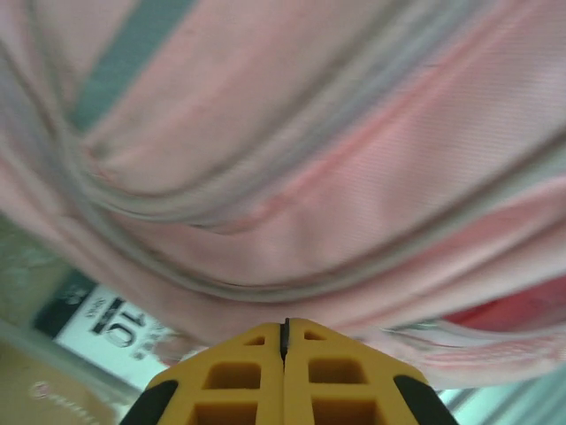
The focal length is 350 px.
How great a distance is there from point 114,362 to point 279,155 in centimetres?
14.5

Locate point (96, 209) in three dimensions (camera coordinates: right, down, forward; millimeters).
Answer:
(-89, 0, 167)

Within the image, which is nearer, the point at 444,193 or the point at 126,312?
the point at 444,193

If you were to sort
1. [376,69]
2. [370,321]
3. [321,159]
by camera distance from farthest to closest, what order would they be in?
[370,321] → [321,159] → [376,69]

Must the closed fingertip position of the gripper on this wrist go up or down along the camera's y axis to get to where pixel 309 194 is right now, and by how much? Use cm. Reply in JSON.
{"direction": "up", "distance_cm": 4.1}

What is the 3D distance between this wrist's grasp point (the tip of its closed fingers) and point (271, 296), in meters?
0.081

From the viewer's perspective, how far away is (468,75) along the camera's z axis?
123mm

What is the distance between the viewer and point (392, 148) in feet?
0.452

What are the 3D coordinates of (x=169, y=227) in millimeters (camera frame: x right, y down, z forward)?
(-53, 9, 167)

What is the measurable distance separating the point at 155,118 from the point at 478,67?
0.130 meters

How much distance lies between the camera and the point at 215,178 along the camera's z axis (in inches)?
5.91

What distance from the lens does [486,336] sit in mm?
209

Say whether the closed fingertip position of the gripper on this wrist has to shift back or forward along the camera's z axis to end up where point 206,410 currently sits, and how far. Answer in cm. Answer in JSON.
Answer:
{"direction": "back", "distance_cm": 3.4}

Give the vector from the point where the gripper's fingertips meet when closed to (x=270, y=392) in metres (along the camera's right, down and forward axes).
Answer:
(-0.002, -0.003, -0.035)

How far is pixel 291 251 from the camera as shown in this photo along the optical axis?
6.40 inches

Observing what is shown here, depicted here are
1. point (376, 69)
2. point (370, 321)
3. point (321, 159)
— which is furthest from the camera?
point (370, 321)

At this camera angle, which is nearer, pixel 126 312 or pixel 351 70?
pixel 351 70

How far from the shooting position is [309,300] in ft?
0.563

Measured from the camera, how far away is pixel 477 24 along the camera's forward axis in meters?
0.116

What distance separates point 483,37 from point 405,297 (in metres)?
0.111

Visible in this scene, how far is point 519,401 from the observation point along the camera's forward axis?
26.2cm

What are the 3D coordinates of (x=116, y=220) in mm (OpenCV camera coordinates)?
(-80, 5, 168)

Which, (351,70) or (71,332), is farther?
(71,332)

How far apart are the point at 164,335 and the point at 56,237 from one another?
0.077m

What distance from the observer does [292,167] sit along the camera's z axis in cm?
14.6

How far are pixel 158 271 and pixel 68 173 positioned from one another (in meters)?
0.064

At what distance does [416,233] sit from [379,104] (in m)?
0.058
